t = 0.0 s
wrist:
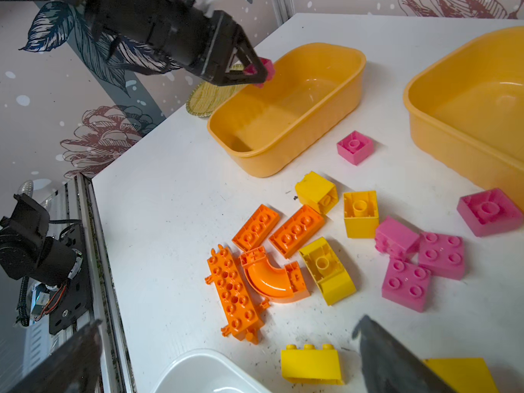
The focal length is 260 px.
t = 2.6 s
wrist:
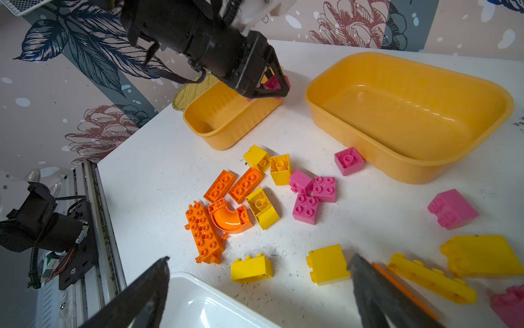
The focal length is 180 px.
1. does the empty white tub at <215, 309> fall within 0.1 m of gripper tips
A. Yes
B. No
B
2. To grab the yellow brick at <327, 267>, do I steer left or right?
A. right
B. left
A
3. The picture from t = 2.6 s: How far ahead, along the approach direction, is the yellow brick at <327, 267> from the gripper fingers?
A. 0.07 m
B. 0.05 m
A
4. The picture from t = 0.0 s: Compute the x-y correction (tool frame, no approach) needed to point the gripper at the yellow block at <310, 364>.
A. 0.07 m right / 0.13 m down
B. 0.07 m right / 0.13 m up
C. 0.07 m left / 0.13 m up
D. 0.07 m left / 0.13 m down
A
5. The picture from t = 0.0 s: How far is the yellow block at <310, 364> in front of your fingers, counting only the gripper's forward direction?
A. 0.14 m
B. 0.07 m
B
